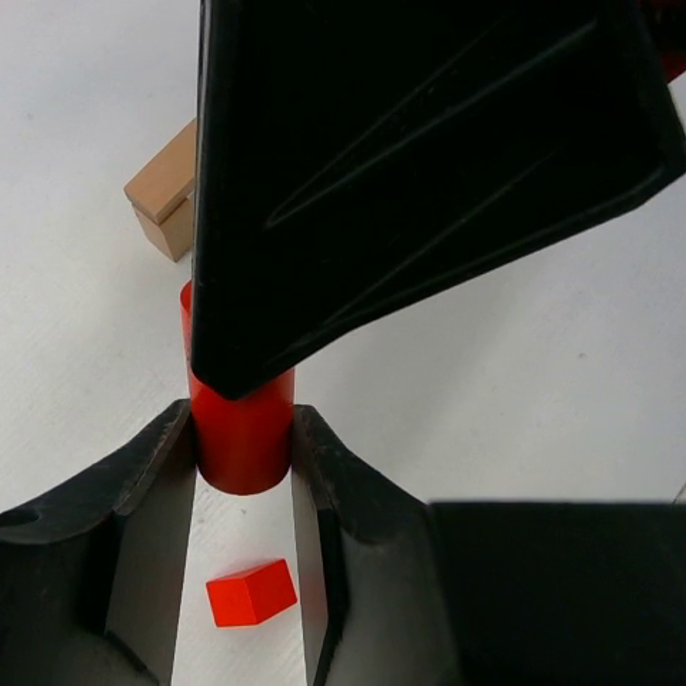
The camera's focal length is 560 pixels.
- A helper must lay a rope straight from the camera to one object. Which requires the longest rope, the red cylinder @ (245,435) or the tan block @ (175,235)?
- the tan block
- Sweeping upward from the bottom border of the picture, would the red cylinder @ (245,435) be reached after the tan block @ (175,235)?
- no
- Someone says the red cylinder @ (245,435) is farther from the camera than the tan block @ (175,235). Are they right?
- no
